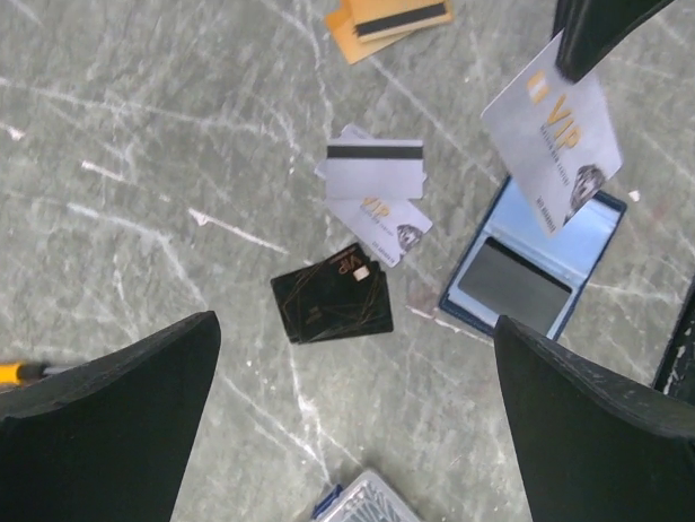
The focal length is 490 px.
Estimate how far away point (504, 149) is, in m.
0.199
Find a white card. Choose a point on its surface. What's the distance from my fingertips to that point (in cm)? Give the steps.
Where the fingertips would meet: pixel (354, 325), depth ≈ 14.9 cm
White card: pixel (546, 121), depth ≈ 20.1 cm
Ahead = object depth - fingertip depth = 20.1 - 14.9 = 5.2 cm
Right of the fingertips ≈ 7.7 cm
Down from the fingertips ≈ -7.8 cm
Straight-line distance = √(ahead² + right² + down²) = √(5.2² + 7.7² + (-7.8)²) = 12.1 cm
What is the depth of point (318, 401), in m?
0.418
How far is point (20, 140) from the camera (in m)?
0.449
